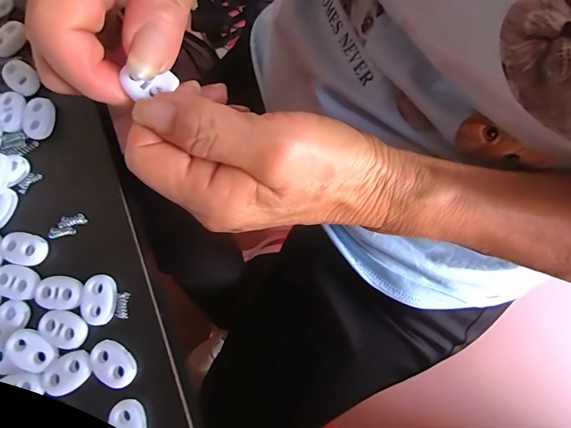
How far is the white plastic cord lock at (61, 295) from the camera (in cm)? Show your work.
Opposite edges: (34, 293), (81, 293)
Actual size ≈ 2.2 cm
Size in the image = 81 − 34 = 47 px
Focal length ≈ 380 px
Depth = focal length × actual size ÷ size in the image = 380 × 2.2 ÷ 47 = 17.8 cm
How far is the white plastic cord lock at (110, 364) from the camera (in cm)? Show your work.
Opposite edges: (94, 346), (131, 382)
Actual size ≈ 2.3 cm
Size in the image = √((131 − 94)² + (382 − 346)²) = 52 px
Depth = focal length × actual size ÷ size in the image = 380 × 2.3 ÷ 52 = 16.8 cm
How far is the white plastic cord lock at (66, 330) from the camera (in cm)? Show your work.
Opposite edges: (37, 329), (88, 329)
Actual size ≈ 2.3 cm
Size in the image = 88 − 37 = 51 px
Depth = focal length × actual size ÷ size in the image = 380 × 2.3 ÷ 51 = 17.1 cm
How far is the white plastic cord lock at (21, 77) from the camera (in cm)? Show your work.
Opposite edges: (3, 66), (38, 89)
Actual size ≈ 2.3 cm
Size in the image = √((38 − 3)² + (89 − 66)²) = 42 px
Depth = focal length × actual size ÷ size in the image = 380 × 2.3 ÷ 42 = 20.8 cm
